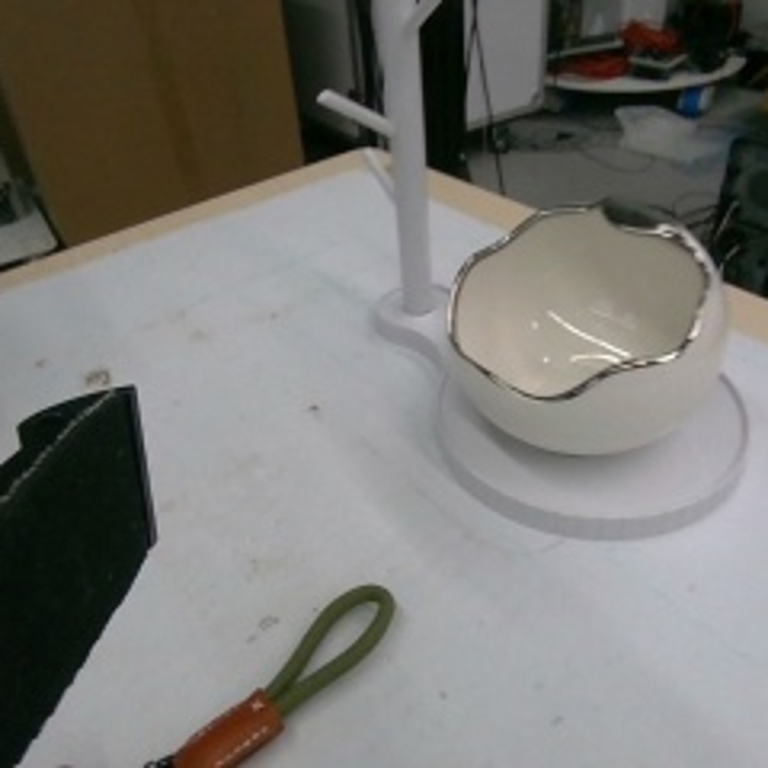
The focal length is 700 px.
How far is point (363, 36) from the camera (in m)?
2.082
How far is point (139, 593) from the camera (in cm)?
32.1
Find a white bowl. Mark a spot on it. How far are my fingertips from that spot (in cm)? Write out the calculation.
Where the fingertips would meet: pixel (457, 424), depth ~ 11.2 cm
White bowl: pixel (590, 312), depth ~ 37.5 cm
Ahead = object depth - fingertip depth = 37.5 - 11.2 = 26.3 cm
Right of the fingertips ~ 9.3 cm
Down from the fingertips ~ -4.5 cm
Distance = sqrt(ahead**2 + right**2 + down**2) = sqrt(26.3**2 + 9.3**2 + (-4.5)**2) = 28.3 cm
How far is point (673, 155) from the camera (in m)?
2.343
